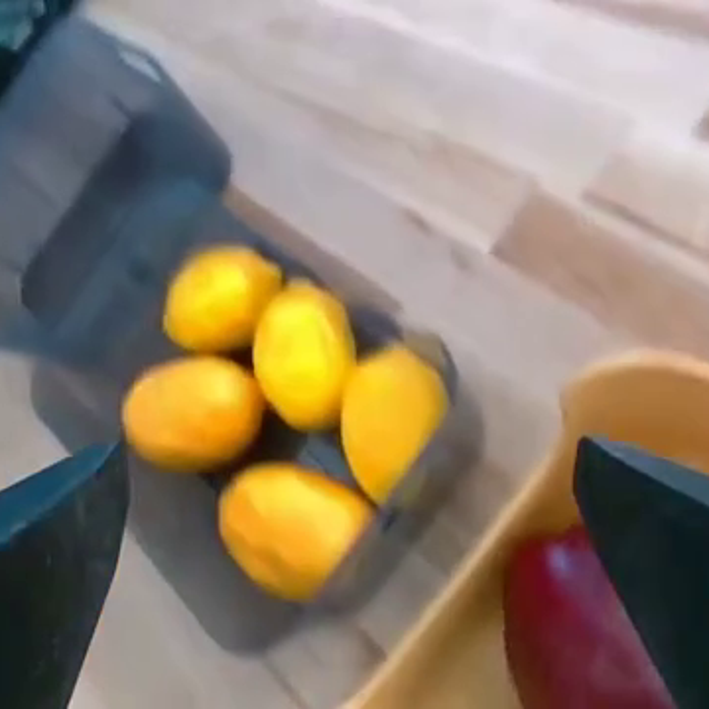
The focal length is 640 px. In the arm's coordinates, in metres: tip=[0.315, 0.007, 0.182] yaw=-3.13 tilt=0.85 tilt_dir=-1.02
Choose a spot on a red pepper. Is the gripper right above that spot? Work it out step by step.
Red pepper: at (580, 662)
Spot straight below the gripper: (551, 532)
Offset right in the picture ≈ 0.011 m
Offset up in the picture ≈ -0.042 m
Picture right, in the arm's axes = (cos(yaw), sin(yaw)) = (cos(-3.13), sin(-3.13)) = (-1.000, -0.012)
Picture up, in the arm's axes = (-sin(yaw), cos(yaw)) = (0.012, -1.000)
Move = offset right × picture right + offset up × picture up = 0.011 × (-1.000, -0.012) + (-0.042) × (0.012, -1.000) = (-0.012, 0.042) m
New position = tip + move = (0.315, 0.007) + (-0.012, 0.042) = (0.303, 0.049) m
Length of the move = √((-0.012)² + 0.042²) = 0.044 m
Lined up (within 0.02 m)? 0.044 ≥ 0.02, so no
